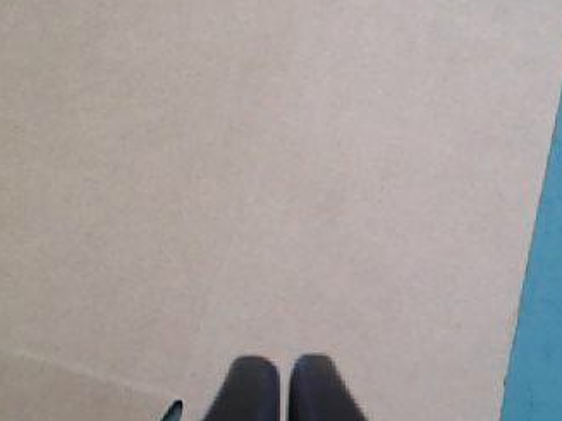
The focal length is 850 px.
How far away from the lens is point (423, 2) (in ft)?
1.00

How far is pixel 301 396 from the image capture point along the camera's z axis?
105mm

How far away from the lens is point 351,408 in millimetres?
103

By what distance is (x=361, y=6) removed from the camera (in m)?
0.30

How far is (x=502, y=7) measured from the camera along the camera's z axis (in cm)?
30.7
